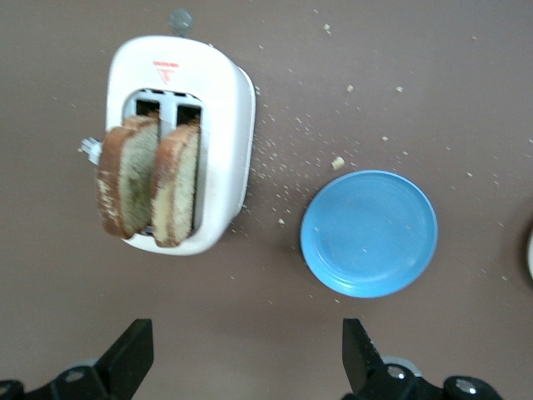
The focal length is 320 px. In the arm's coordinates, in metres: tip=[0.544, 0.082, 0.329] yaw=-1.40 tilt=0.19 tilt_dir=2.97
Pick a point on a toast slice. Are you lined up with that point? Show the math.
Toast slice: at (130, 145)
Spot straight below the gripper: (276, 185)
Gap right in the picture ≈ -0.113 m
Gap up in the picture ≈ 0.080 m
Picture right, in the arm's axes = (cos(yaw), sin(yaw)) = (cos(-1.40), sin(-1.40)) = (0.170, -0.985)
Picture up, in the arm's axes = (-sin(yaw), cos(yaw)) = (0.985, 0.170)
Move = gap right * picture right + gap up * picture up = -0.113 * (0.170, -0.985) + 0.080 * (0.985, 0.170) = (0.060, 0.125) m
Goal = tip + move = (0.544, 0.082) + (0.060, 0.125) = (0.604, 0.207) m
Distance to move = sqrt(0.060^2 + 0.125^2) = 0.139 m
Lined up (within 0.02 m)? 0.139 >= 0.02, so no
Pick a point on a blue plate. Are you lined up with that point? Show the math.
Blue plate: at (369, 232)
Spot straight below the gripper: (276, 185)
Gap right in the picture ≈ 0.141 m
Gap up in the picture ≈ -0.073 m
Picture right, in the arm's axes = (cos(yaw), sin(yaw)) = (cos(-1.40), sin(-1.40)) = (0.170, -0.985)
Picture up, in the arm's axes = (-sin(yaw), cos(yaw)) = (0.985, 0.170)
Move = gap right * picture right + gap up * picture up = 0.141 * (0.170, -0.985) + (-0.073) * (0.985, 0.170) = (-0.048, -0.151) m
Goal = tip + move = (0.544, 0.082) + (-0.048, -0.151) = (0.496, -0.069) m
Distance to move = sqrt((-0.048)^2 + (-0.151)^2) = 0.158 m
Lined up (within 0.02 m)? 0.158 >= 0.02, so no
